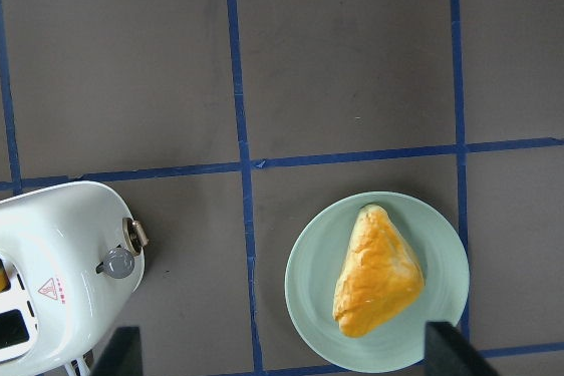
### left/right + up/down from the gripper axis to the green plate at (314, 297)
6.4 cm right and 12.1 cm down

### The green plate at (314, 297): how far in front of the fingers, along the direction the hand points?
34.5 cm

